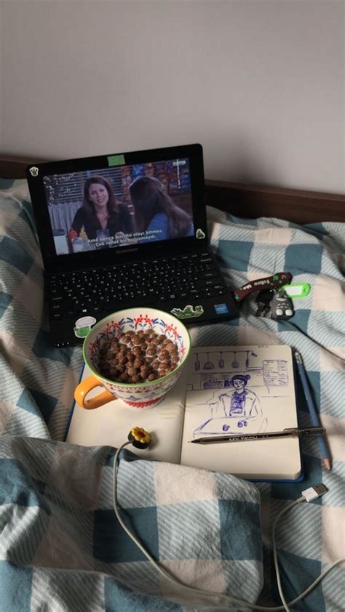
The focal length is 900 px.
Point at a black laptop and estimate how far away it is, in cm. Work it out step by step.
Location: (125, 239)
Opposite edges: (30, 195), (230, 291)
Apparent size = sqrt((230 - 30)^2 + (291 - 195)^2) = 222 px
Actual size: about 29.4 cm
Depth = focal length * actual size / apparent size = 900 * 29.4 / 222 = 119.2 cm
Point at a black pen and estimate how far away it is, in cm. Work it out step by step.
Location: (263, 436)
Opposite edges: (190, 440), (325, 430)
Apparent size = sqrt((325 - 190)^2 + (440 - 430)^2) = 135 px
Actual size: about 15.1 cm
Depth = focal length * actual size / apparent size = 900 * 15.1 / 135 = 100.7 cm
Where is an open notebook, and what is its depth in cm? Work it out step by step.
Location: (212, 412)
Opposite edges: (68, 429), (295, 405)
Apparent size = sqrt((295 - 68)^2 + (429 - 405)^2) = 228 px
Actual size: about 26.3 cm
Depth = focal length * actual size / apparent size = 900 * 26.3 / 228 = 103.8 cm
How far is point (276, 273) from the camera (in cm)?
120.3
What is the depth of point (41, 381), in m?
1.073
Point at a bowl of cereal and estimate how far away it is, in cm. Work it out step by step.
Location: (134, 357)
Opposite edges: (76, 399), (182, 323)
Apparent size = sqrt((182 - 76)^2 + (399 - 323)^2) = 130 px
Actual size: about 14.9 cm
Depth = focal length * actual size / apparent size = 900 * 14.9 / 130 = 103.2 cm
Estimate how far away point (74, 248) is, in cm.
121.0
